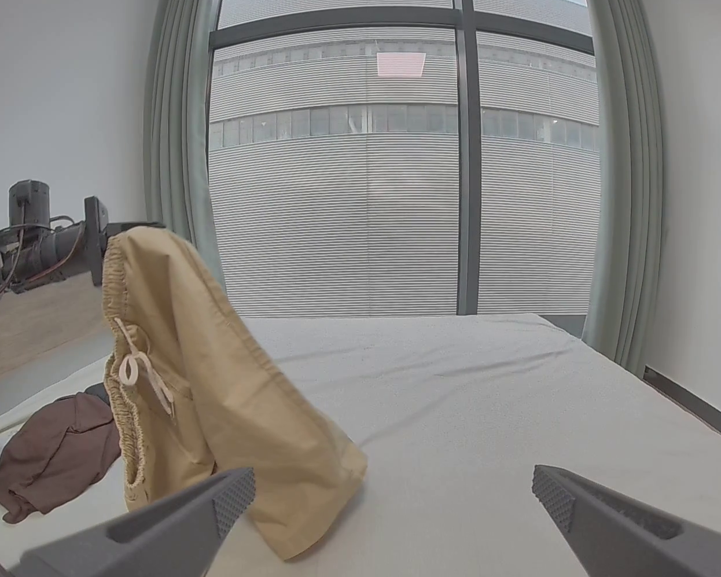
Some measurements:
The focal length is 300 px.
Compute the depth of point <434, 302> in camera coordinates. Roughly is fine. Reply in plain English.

Relative to the camera, point <434, 302> sits at a depth of 1.59 m.

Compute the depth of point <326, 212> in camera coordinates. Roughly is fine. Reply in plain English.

Relative to the camera, point <326, 212> sits at a depth of 1.54 m.

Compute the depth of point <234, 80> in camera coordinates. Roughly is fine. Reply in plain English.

Relative to the camera, point <234, 80> sits at a depth of 1.45 m.

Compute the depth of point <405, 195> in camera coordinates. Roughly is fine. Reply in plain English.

Relative to the camera, point <405, 195> sits at a depth of 1.51 m.

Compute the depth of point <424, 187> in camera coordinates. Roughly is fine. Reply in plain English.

Relative to the camera, point <424, 187> sits at a depth of 1.50 m.

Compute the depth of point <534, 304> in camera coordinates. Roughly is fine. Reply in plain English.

Relative to the camera, point <534, 304> sits at a depth of 1.42 m.

